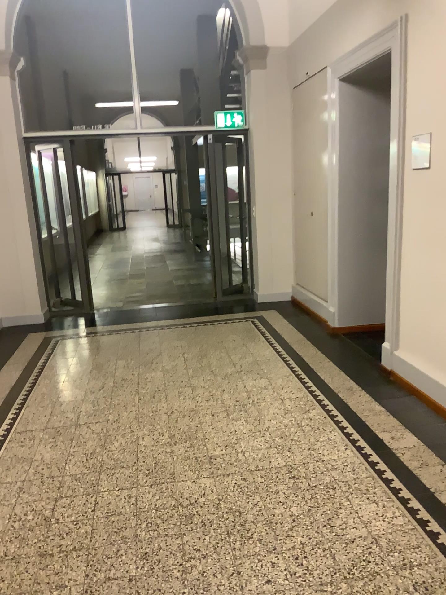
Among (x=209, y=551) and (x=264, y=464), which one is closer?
(x=209, y=551)

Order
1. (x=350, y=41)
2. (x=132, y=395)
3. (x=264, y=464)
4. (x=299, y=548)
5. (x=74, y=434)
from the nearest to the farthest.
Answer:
(x=299, y=548) → (x=264, y=464) → (x=74, y=434) → (x=132, y=395) → (x=350, y=41)

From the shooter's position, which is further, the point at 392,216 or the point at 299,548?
the point at 392,216

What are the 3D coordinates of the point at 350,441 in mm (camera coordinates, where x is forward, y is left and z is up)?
(2850, -743, -869)

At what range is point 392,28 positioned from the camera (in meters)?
3.38

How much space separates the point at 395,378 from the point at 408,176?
1.44m

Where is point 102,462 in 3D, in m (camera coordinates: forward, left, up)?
(2.77, 0.67, -0.96)

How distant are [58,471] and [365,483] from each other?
1.62 metres

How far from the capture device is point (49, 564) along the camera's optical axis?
2.04m

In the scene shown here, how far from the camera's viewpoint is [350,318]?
16.0 feet

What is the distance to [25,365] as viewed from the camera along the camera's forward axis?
436 cm

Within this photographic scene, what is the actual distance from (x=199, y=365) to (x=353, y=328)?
1.65m

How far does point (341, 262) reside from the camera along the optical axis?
4730 millimetres

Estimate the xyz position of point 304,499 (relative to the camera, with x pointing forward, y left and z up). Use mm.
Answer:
(2359, -393, -996)

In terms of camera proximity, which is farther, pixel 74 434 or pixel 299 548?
pixel 74 434

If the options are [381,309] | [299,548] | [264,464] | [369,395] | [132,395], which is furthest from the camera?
[381,309]

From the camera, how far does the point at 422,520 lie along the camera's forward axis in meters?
2.17

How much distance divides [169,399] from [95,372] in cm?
91

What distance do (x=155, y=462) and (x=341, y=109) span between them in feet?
11.1

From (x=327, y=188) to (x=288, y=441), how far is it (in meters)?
2.63

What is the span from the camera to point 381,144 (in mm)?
4633

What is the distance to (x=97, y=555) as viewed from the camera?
2072 mm

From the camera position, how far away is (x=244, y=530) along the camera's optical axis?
85.7 inches
